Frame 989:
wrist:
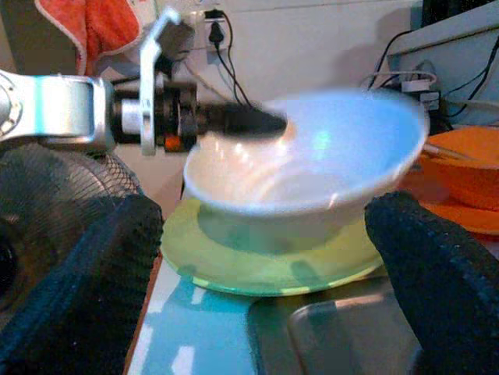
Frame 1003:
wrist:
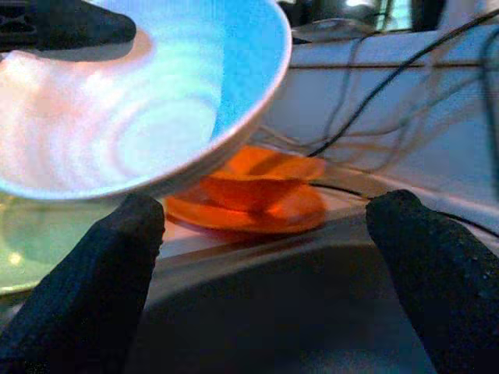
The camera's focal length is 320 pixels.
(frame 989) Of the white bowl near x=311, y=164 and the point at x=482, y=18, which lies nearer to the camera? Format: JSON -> {"estimate": "white bowl near x=311, y=164"}
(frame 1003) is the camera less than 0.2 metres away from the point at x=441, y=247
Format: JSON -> {"estimate": true}
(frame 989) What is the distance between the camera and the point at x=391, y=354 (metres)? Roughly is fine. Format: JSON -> {"estimate_m": 0.16}
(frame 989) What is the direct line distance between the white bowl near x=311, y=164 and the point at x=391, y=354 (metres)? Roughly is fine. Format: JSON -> {"estimate_m": 0.17}
